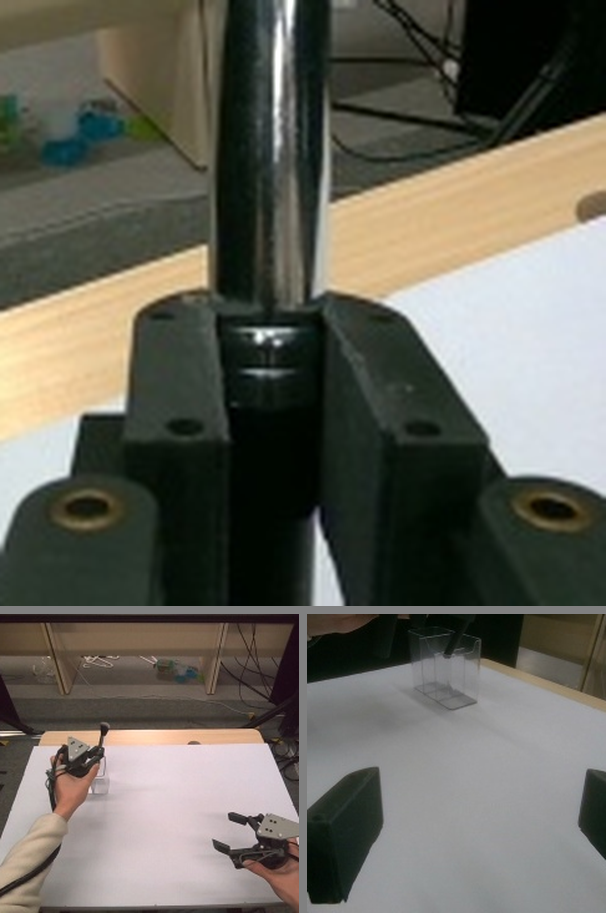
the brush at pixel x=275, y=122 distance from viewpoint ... 8.6 cm
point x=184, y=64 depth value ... 166.9 cm
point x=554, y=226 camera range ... 42.4 cm
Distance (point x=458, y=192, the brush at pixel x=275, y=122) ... 36.7 cm
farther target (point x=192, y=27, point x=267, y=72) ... point x=192, y=27
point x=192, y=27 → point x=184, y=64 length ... 9.4 cm
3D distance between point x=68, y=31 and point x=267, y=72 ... 150.6 cm
